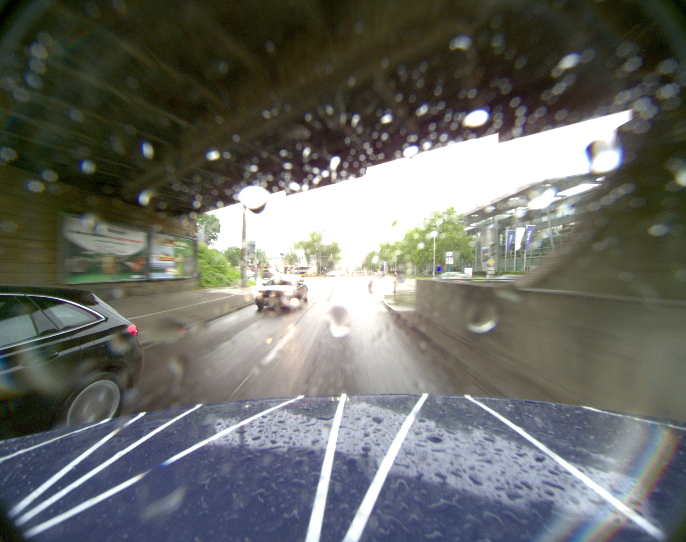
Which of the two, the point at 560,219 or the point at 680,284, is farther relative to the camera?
the point at 560,219

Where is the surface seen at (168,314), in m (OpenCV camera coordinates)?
(-6.41, 1.48, 8.80)

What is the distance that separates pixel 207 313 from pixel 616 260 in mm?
11349

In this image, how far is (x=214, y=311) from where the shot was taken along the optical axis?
386 inches

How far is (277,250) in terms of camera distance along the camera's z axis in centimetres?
4770

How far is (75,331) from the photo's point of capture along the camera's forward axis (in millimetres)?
2275

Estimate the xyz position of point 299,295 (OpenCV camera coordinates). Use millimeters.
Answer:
(-1986, 964, 10616)

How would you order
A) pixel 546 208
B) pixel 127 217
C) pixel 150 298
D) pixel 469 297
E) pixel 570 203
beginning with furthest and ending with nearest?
pixel 546 208
pixel 570 203
pixel 150 298
pixel 127 217
pixel 469 297

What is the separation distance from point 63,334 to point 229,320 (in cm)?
668

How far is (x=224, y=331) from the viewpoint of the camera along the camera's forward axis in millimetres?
6861

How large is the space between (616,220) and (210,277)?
23.2m

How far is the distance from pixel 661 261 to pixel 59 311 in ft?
28.5

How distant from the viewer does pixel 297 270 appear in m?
68.2

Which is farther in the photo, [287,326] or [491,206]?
[491,206]

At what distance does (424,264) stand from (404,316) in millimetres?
54404

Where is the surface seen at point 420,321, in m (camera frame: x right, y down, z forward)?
(2.17, 1.36, 6.83)

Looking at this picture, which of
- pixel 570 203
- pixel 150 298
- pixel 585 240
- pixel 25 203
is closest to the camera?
pixel 585 240

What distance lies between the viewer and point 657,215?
14.3ft

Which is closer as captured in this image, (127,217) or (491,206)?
(127,217)

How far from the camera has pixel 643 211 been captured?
14.4ft

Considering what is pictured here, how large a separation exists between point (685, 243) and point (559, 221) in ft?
198

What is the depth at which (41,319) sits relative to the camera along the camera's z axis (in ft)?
6.76

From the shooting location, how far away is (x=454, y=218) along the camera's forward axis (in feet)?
180
